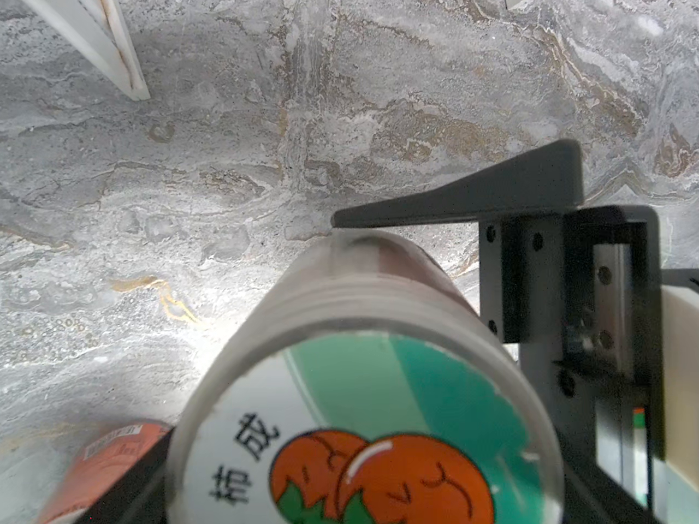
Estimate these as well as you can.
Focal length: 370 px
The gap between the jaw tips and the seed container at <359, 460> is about 3.8 cm.
